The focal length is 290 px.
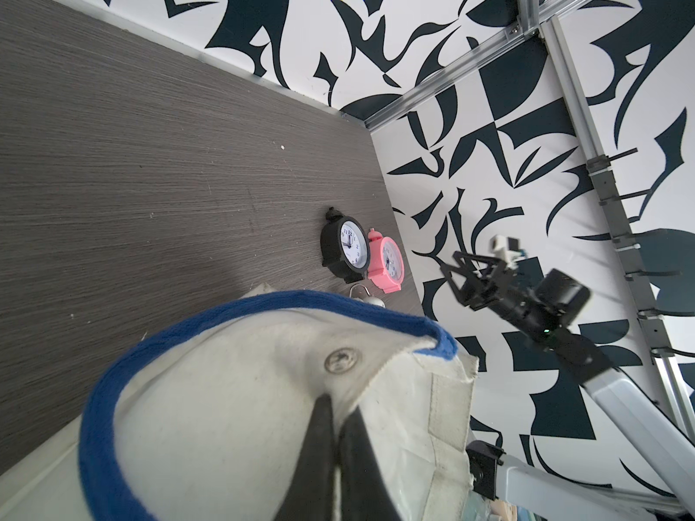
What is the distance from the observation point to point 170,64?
1.186ft

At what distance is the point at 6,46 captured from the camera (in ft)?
0.76

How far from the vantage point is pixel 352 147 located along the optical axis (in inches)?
28.53

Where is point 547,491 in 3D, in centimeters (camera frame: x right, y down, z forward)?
(31.0, 33.7, 48.7)

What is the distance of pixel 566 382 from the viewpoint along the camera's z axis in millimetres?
734

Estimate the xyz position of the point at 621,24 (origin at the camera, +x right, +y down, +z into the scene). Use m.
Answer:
(0.527, -0.428, 0.581)

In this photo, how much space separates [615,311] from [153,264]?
2.840 feet

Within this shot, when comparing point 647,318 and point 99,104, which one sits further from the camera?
point 647,318

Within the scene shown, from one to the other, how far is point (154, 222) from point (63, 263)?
86 millimetres

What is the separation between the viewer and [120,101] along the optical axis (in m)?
0.30

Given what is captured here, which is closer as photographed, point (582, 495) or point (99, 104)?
point (99, 104)

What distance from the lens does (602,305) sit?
677mm

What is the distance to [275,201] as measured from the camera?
0.46 meters

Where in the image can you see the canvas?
(222,406)

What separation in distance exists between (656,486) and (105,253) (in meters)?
1.08

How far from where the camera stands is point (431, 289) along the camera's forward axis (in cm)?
87.6

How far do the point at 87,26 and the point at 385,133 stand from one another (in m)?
0.72

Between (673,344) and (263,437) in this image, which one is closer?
(263,437)
